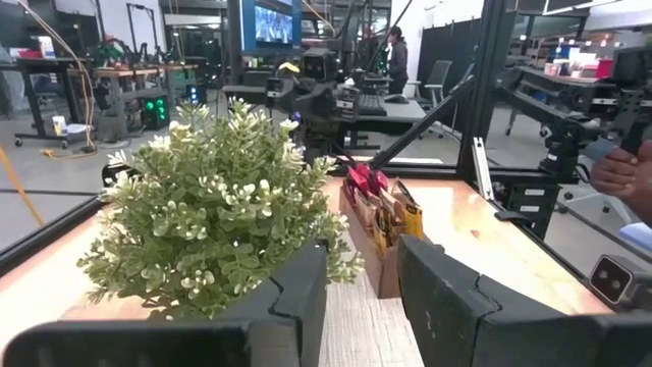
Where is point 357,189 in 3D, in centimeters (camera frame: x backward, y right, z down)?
(-49.5, 4.2, 0.4)

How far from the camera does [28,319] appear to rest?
331 millimetres

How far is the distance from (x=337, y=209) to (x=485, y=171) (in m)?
0.35

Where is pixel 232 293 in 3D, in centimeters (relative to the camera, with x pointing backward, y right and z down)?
(-19.0, -5.5, 6.1)

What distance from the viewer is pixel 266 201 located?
19.1cm

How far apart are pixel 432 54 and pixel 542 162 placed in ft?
13.54

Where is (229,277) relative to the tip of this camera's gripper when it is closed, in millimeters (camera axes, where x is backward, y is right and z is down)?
(-84, -68, 34)

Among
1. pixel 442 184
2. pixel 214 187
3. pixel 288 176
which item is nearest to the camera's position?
pixel 214 187

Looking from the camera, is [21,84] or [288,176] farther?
[21,84]

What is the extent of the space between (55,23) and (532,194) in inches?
200.69

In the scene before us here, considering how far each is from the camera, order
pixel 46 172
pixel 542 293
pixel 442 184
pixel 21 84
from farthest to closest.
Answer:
pixel 21 84, pixel 46 172, pixel 442 184, pixel 542 293

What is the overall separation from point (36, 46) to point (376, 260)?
4906 millimetres

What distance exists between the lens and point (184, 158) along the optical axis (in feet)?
0.68

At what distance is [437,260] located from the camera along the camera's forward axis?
0.08 metres

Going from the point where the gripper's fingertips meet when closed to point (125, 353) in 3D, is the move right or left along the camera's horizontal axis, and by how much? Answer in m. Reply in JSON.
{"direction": "left", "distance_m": 0.032}

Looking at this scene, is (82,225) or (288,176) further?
(82,225)

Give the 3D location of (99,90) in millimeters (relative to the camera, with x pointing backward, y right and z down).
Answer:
(-4219, -2965, -1247)

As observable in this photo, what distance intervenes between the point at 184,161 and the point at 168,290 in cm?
7.8

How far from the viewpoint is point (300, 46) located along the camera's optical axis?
173.0 cm

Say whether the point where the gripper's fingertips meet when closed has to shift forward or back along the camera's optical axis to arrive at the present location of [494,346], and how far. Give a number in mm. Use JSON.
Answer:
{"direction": "back", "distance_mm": 57}

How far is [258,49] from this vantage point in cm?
130.0

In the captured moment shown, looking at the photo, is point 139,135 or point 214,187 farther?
point 139,135

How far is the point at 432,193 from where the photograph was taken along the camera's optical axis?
70.1 cm

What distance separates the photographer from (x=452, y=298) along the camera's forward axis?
6.6cm

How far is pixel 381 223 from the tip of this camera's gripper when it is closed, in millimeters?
312

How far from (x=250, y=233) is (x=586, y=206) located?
3.24 metres

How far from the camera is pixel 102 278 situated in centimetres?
19.7
